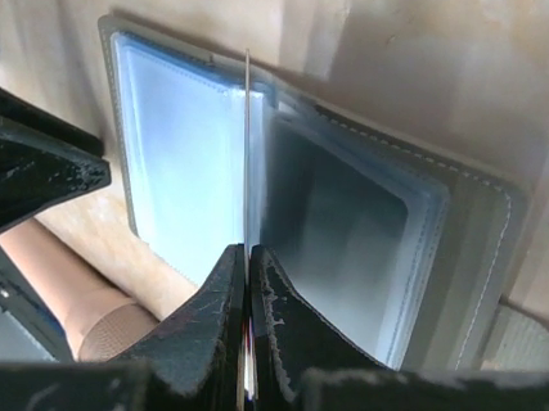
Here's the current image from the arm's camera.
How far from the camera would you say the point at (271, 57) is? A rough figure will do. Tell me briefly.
The scene depth at the point at (271, 57) is 160 millimeters.
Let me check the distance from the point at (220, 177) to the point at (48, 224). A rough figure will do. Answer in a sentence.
From the point at (220, 177) to the point at (48, 224) it is 202 millimeters.
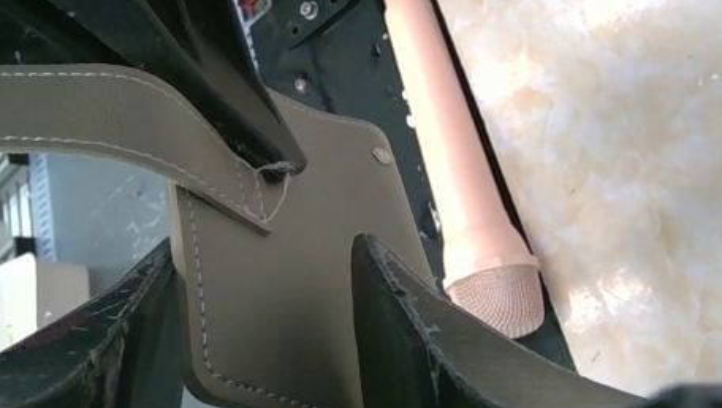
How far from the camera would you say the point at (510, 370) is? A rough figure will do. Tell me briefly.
The scene depth at the point at (510, 370) is 81 millimeters.
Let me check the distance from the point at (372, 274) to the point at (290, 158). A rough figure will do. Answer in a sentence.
From the point at (372, 274) to the point at (290, 158) it is 49 millimeters.
